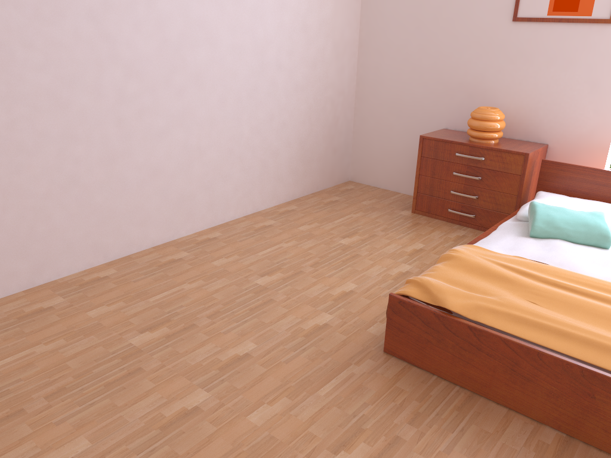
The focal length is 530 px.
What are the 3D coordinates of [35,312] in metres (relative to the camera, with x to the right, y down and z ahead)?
(-1.34, 0.41, 2.63)

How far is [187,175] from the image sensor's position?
349 cm

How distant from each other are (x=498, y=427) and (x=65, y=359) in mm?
1783

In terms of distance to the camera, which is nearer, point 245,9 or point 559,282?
point 559,282

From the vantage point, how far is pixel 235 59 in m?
3.56

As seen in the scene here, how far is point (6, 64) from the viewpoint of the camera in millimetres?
2487

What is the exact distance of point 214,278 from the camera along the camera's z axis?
9.94 feet

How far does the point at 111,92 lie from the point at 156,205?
753mm

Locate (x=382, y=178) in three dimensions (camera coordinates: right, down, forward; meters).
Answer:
(0.69, -0.46, 4.79)

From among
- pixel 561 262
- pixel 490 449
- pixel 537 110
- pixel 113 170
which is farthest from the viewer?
pixel 537 110

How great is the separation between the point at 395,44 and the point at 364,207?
1374 mm

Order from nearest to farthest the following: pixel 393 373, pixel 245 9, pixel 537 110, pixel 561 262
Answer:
pixel 393 373 → pixel 561 262 → pixel 245 9 → pixel 537 110

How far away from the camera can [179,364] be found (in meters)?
2.26

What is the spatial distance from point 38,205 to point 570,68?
344cm

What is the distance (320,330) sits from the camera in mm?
2555

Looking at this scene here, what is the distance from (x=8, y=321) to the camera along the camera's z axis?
8.34 feet

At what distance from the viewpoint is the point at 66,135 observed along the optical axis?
2.80 meters

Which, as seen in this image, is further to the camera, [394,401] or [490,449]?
[394,401]

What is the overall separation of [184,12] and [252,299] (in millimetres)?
1761

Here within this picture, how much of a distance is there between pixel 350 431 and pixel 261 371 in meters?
0.49

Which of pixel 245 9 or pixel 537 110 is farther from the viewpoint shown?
pixel 537 110

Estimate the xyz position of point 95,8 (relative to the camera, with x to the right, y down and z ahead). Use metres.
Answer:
(-1.09, -1.14, 2.74)

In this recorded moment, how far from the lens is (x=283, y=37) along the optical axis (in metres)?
3.86
